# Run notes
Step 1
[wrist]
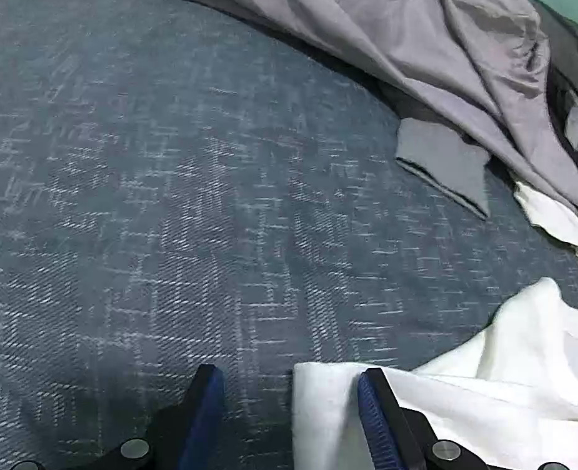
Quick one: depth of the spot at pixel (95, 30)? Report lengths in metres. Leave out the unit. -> 0.220
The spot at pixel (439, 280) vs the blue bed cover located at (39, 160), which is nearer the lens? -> blue bed cover located at (39, 160)
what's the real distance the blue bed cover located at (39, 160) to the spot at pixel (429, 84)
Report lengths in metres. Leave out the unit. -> 0.297
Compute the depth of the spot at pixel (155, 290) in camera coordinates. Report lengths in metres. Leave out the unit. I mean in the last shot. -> 0.128
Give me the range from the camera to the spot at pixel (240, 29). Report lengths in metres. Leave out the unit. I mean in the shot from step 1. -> 0.277
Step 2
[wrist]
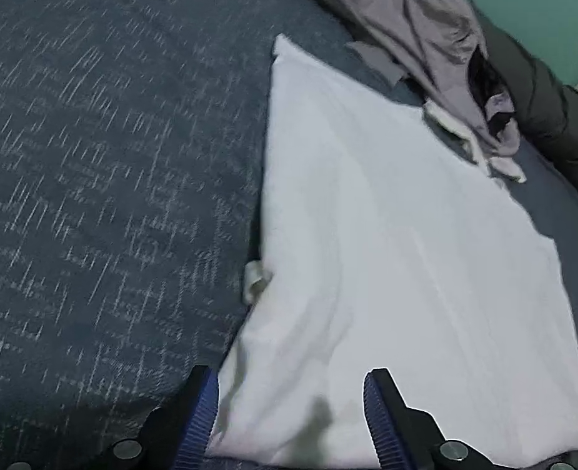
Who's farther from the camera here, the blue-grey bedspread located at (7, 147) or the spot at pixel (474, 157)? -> spot at pixel (474, 157)
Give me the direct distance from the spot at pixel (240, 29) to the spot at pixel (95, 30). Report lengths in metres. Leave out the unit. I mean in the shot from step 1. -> 0.113
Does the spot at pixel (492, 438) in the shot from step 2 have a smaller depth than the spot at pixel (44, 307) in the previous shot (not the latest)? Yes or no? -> no
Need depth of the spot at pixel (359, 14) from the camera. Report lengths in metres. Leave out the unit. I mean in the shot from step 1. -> 0.286
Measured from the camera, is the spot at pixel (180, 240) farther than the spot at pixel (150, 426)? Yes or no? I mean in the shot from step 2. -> yes
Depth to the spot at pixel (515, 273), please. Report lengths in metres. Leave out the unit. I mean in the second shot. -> 0.344
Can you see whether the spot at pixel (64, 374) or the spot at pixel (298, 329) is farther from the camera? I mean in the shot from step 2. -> spot at pixel (298, 329)
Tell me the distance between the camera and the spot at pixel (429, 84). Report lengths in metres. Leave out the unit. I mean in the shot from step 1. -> 0.302
